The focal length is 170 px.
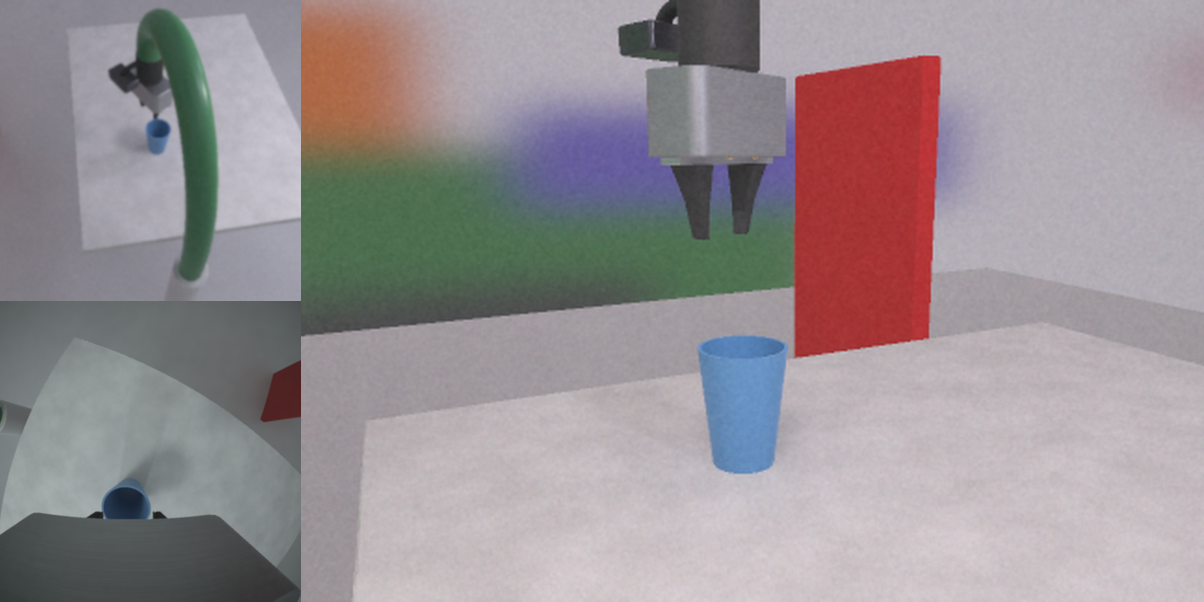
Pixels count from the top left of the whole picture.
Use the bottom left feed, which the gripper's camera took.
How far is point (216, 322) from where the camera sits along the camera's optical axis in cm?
115.6

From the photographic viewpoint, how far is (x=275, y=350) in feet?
3.952

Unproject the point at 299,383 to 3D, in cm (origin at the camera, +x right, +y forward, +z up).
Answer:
(110.4, 81.0, 49.0)

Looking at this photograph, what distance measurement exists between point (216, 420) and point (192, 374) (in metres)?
1.003

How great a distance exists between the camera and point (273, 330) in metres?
1.194

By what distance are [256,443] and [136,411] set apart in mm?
286

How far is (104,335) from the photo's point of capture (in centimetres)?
111.2

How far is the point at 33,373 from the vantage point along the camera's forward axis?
3.574 feet

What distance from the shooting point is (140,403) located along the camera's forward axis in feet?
1.065

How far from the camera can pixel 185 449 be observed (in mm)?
335

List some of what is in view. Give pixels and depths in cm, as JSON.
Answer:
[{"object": "cup", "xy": [126, 502], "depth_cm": 32.4}]

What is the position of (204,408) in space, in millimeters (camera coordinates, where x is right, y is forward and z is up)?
(115, 333, 90)

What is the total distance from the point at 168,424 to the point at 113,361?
0.179 metres

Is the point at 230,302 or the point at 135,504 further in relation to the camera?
the point at 230,302

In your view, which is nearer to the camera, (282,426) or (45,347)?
(45,347)

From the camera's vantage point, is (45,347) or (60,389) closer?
(60,389)

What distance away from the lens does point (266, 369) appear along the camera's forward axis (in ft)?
3.962

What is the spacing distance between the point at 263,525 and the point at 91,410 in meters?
0.522
